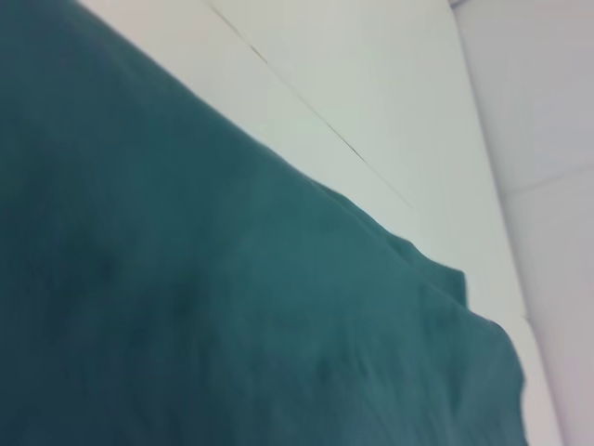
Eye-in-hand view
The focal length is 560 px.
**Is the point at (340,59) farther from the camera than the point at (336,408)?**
Yes.

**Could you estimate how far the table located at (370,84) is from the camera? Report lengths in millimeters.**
491 mm.

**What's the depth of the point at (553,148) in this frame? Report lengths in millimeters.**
812 mm.

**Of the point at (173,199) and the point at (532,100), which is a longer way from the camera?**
The point at (532,100).

